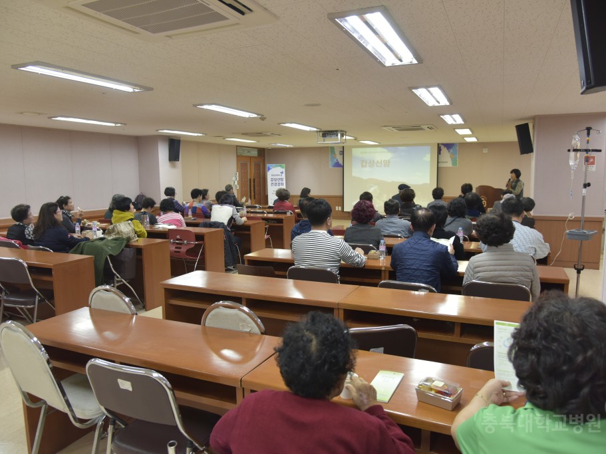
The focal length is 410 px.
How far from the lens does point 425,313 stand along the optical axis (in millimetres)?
2265

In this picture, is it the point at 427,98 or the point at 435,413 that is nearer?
the point at 435,413

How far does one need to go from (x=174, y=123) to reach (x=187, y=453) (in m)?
7.12

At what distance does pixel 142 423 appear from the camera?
1.92 metres

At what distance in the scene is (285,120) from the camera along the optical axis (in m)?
7.50

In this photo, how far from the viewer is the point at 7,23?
104 inches

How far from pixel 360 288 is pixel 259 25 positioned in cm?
188

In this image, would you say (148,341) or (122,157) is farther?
(122,157)

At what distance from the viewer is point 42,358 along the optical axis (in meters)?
1.83

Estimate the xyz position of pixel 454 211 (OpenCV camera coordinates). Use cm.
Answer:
(188, -19, 514)

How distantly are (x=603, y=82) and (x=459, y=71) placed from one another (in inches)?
97.5

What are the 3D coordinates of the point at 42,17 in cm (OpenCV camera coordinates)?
(-162, -130, 256)

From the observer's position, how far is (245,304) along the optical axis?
2914mm

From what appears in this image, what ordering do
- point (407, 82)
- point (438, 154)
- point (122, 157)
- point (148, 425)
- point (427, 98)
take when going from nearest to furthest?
point (148, 425) → point (407, 82) → point (427, 98) → point (122, 157) → point (438, 154)

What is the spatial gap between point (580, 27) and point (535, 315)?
4.86 ft

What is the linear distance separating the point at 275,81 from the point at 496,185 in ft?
34.3

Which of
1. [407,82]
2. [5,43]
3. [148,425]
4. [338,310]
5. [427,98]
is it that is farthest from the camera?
[427,98]

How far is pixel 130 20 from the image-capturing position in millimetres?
2575

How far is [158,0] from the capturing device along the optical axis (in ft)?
7.44

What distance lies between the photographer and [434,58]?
3.59 metres

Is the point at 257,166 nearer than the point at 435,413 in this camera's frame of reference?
No

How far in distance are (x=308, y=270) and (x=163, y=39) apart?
2034 mm

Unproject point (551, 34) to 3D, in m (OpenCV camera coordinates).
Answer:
(1.78, -1.38, 2.98)
